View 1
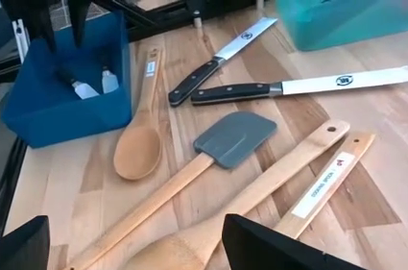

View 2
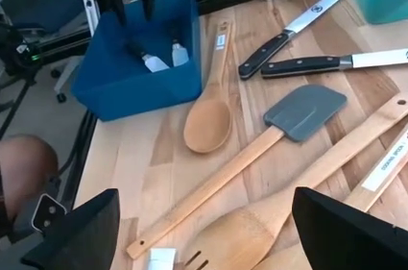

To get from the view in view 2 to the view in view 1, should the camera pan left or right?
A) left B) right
B)
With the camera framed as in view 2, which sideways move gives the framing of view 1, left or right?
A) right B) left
A)
